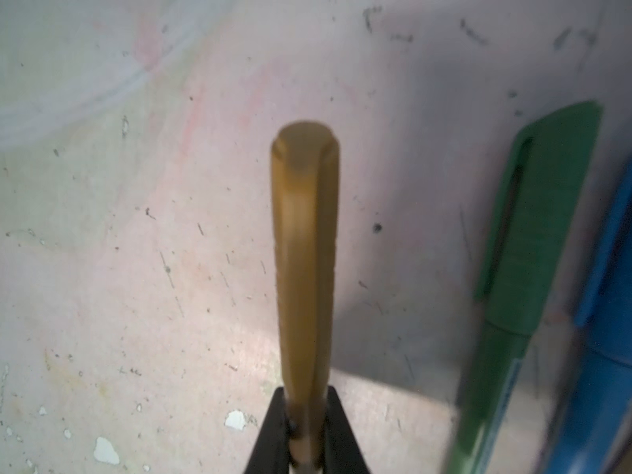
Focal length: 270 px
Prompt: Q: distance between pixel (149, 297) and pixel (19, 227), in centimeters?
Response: 9.5cm

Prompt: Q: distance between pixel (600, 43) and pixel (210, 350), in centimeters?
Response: 16.6cm

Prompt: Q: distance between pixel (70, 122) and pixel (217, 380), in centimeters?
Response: 13.8cm

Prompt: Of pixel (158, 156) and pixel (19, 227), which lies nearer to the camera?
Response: pixel (158, 156)

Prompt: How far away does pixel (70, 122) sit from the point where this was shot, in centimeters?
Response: 12.5cm

